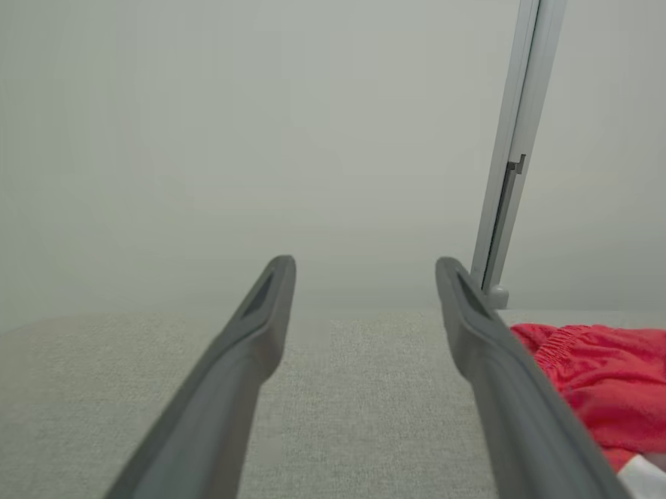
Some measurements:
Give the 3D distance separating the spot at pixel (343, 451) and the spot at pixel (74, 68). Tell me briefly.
Somewhere around 0.659 m.

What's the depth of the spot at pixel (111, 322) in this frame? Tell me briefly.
About 0.424 m from the camera.

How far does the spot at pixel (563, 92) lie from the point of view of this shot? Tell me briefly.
0.553 m, roughly.

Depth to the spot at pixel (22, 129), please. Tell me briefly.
0.625 m from the camera.

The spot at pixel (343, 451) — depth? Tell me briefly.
Roughly 0.252 m.

